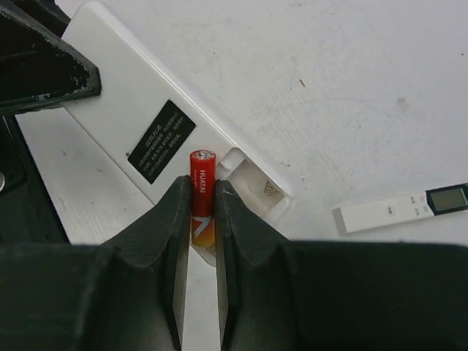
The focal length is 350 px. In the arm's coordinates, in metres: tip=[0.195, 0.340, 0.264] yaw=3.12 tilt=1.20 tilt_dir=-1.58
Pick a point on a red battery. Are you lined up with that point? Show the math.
Red battery: at (202, 183)
Where the gripper would land if it went straight down: (202, 186)
Error right in the picture ≈ 0.001 m
Error up in the picture ≈ -0.001 m
Picture right, in the arm's axes = (cos(yaw), sin(yaw)) = (cos(3.12), sin(3.12)) = (-1.000, 0.022)
Picture up, in the arm's axes = (-sin(yaw), cos(yaw)) = (-0.022, -1.000)
Move = error right · picture right + error up · picture up = 0.001 · (-1.000, 0.022) + (-0.001) · (-0.022, -1.000) = (-0.001, 0.001) m
Goal = tip + move = (0.195, 0.340) + (-0.001, 0.001) = (0.194, 0.341) m
Distance to move = √((-0.001)² + 0.001²) = 0.001 m
Lined up (within 0.02 m)? 0.001 < 0.02, so yes
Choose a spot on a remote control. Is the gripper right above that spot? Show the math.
Remote control: at (118, 81)
Where the gripper would land if it went straight down: (202, 186)
Error right in the picture ≈ -0.038 m
Error up in the picture ≈ 0.045 m
Picture right, in the arm's axes = (cos(yaw), sin(yaw)) = (cos(3.12), sin(3.12)) = (-1.000, 0.022)
Picture up, in the arm's axes = (-sin(yaw), cos(yaw)) = (-0.022, -1.000)
Move = error right · picture right + error up · picture up = -0.038 · (-1.000, 0.022) + 0.045 · (-0.022, -1.000) = (0.037, -0.046) m
Goal = tip + move = (0.195, 0.340) + (0.037, -0.046) = (0.232, 0.294) m
Distance to move = √(0.037² + (-0.046)²) = 0.059 m
Lined up (within 0.02 m)? 0.059 ≥ 0.02, so no
